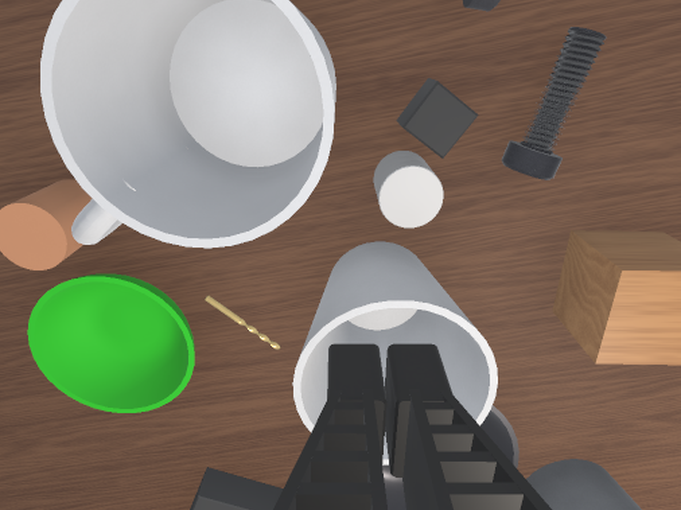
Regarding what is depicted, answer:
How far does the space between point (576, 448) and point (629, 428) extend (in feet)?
0.11

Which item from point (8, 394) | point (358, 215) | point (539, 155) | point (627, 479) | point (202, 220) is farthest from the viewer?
point (627, 479)

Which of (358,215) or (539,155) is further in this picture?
(358,215)

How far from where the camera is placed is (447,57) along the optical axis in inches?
8.38

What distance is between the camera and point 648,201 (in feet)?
0.79

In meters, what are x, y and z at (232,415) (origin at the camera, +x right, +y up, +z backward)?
(-0.068, -0.100, -0.295)

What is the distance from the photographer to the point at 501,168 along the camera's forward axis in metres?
0.23

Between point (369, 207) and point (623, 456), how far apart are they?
0.24 m

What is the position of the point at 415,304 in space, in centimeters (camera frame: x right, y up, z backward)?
(2.7, -1.8, -16.7)

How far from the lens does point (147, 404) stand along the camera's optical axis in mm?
257

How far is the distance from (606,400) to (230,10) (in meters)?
0.30

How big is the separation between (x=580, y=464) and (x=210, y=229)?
29.0 cm

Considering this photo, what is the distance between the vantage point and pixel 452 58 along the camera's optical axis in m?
0.21

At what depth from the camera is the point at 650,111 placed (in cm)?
22.3

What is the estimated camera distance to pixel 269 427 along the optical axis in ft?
0.98

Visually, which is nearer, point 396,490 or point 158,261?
point 158,261

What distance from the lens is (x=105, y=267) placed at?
254 millimetres
